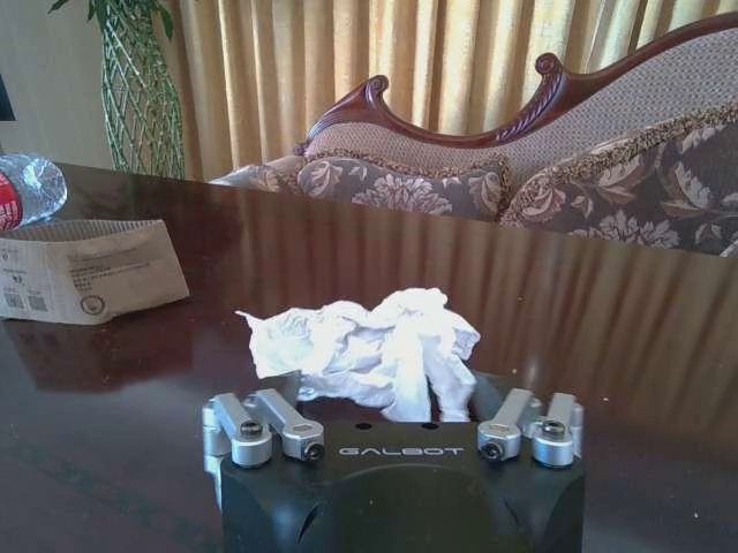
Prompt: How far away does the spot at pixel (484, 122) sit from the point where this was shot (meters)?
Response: Roughly 2.003 m.

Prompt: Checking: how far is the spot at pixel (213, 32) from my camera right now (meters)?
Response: Roughly 2.319 m.

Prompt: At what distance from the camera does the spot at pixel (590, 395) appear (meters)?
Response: Roughly 0.217 m.

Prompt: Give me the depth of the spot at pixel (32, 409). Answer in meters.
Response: Roughly 0.212 m.

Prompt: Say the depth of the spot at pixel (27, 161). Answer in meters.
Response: Roughly 0.421 m.

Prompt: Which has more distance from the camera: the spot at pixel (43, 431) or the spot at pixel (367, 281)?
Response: The spot at pixel (367, 281).

